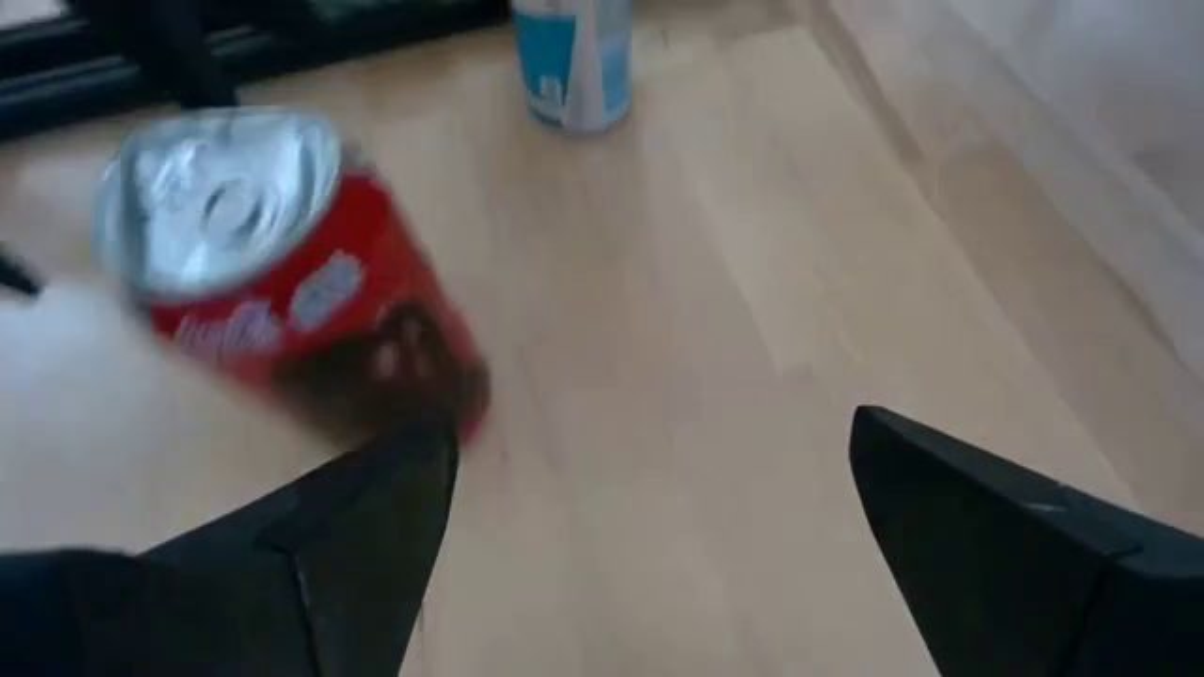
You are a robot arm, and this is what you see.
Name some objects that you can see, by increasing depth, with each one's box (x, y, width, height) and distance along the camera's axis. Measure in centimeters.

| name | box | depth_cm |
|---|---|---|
| red soda can | [94, 109, 395, 333] | 12.8 |
| blue and white can | [512, 0, 120, 134] | 26.1 |

